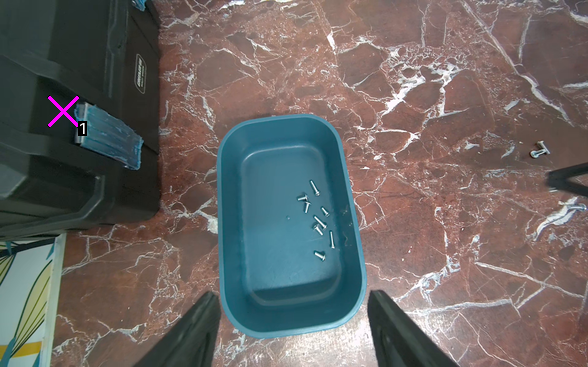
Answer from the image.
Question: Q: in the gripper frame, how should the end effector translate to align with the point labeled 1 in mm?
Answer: 216 left and 58 up

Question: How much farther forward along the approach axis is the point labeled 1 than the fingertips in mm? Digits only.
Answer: 138

